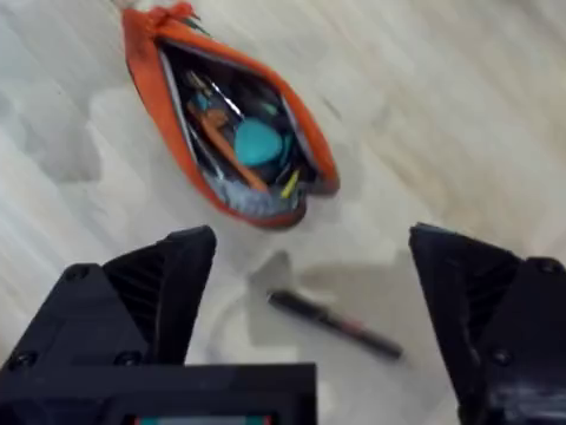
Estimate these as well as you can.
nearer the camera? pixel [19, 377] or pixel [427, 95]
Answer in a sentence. Of pixel [19, 377] and pixel [427, 95], the one in front from the camera's view is pixel [19, 377].
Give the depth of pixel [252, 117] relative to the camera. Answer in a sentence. In this image, the depth of pixel [252, 117] is roughly 0.384 metres.
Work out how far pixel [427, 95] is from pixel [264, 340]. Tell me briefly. As the crow flies, pixel [427, 95] to pixel [264, 340] is 0.280 metres.
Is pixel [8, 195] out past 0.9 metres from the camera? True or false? false
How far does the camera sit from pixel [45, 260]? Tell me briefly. The camera's distance to pixel [45, 260] comes out to 0.419 metres.
